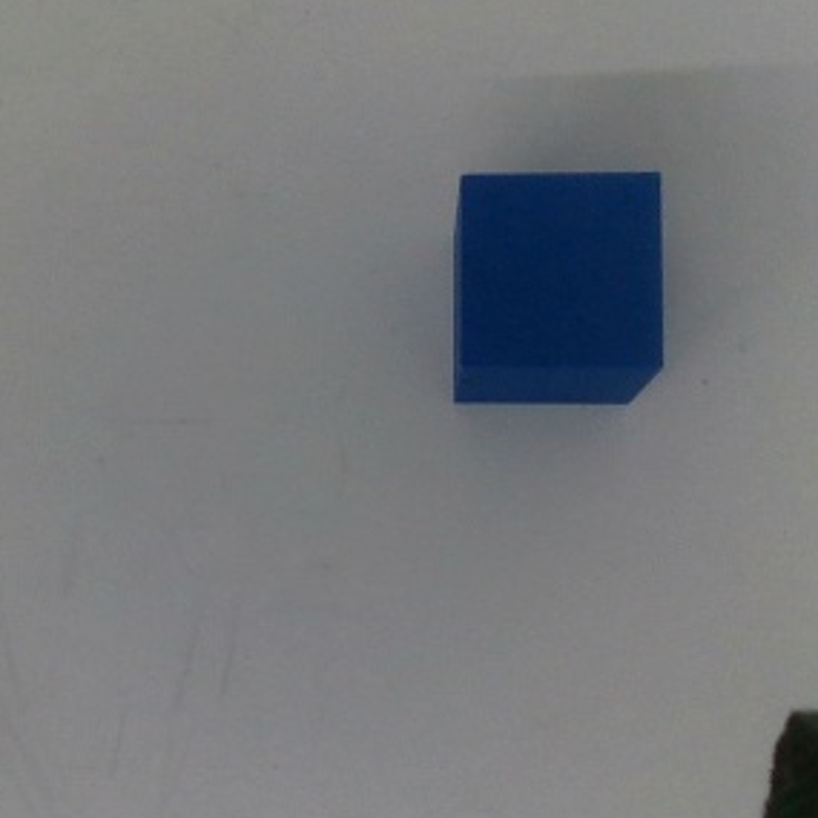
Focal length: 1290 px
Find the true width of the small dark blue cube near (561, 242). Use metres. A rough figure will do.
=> 0.05 metres.
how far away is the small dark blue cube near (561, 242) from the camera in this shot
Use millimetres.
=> 310 millimetres.
